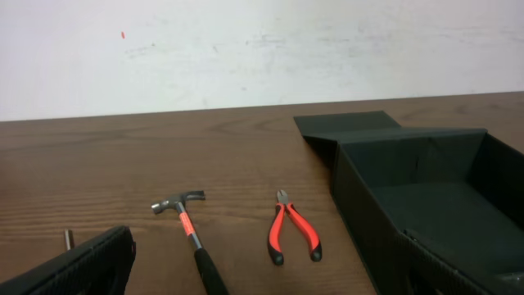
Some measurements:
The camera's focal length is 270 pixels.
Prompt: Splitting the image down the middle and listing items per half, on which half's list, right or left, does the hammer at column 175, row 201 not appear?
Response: right

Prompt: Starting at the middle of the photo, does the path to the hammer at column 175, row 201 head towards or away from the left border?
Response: towards

